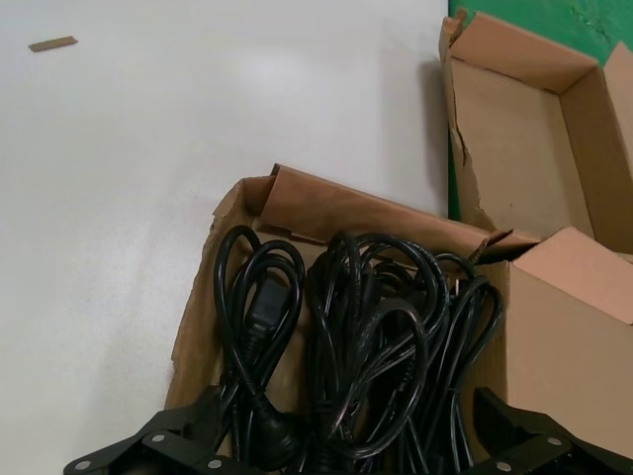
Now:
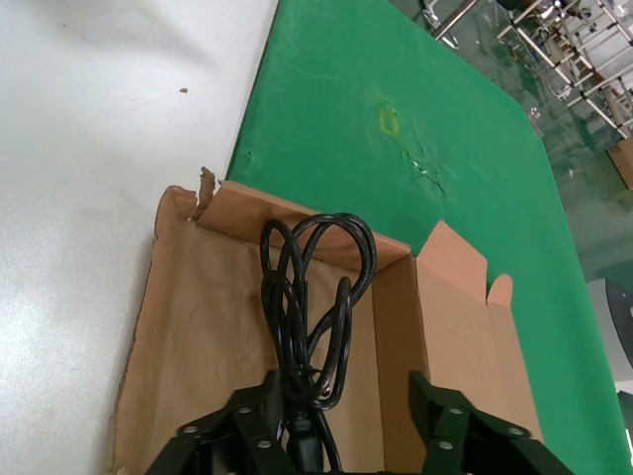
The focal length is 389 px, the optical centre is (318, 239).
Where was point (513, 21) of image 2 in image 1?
out of view
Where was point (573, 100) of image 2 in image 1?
out of view
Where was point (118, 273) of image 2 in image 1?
[409, 84]
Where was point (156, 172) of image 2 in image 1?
[410, 28]
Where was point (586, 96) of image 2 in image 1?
out of view
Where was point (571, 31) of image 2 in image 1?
out of view
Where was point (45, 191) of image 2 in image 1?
[361, 40]
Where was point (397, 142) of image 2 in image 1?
[562, 0]
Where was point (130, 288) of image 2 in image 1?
[417, 93]
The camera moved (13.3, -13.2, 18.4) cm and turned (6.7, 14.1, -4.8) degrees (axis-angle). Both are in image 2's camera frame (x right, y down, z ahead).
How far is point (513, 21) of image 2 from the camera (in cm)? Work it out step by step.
Match in image 1: out of view, so can't triangulate
Estimated depth ≈ 375.7 cm
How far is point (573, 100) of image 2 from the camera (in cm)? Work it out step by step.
Match in image 1: out of view, so can't triangulate
Estimated depth ≈ 408.1 cm
